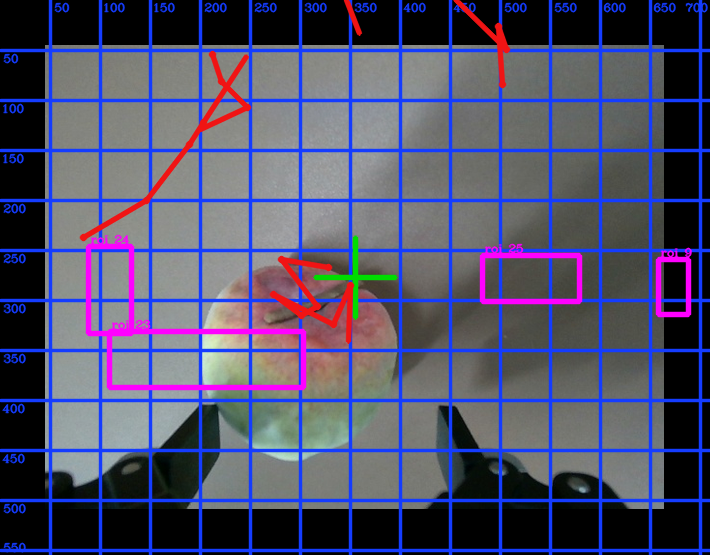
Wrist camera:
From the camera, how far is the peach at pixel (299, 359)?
0.131 m

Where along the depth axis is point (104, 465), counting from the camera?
0.261 m

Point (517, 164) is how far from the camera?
0.149 m

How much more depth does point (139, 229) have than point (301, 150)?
0.033 m

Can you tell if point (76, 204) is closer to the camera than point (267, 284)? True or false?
false

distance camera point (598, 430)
0.169 m

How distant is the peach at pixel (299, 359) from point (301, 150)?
0.095 m

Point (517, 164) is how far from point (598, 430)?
0.125 m

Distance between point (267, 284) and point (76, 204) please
0.142 m

